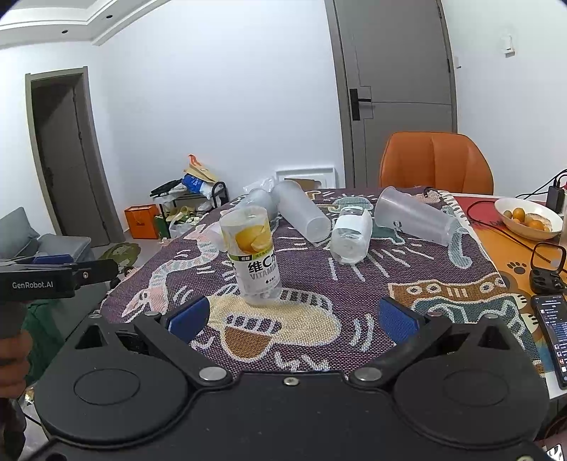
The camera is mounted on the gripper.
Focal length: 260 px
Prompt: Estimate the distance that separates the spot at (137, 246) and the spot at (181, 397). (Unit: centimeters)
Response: Best guess: 268.2 centimeters.

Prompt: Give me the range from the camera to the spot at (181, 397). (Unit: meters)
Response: The spot at (181, 397) sits about 0.045 meters away.

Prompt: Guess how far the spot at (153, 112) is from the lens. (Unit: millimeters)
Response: That's 1941 millimeters.

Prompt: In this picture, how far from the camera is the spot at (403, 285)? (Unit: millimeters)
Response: The spot at (403, 285) sits about 341 millimeters away.

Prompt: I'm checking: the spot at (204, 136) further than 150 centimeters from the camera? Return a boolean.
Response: True

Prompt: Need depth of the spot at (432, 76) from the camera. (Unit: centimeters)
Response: Around 139.1 centimeters.

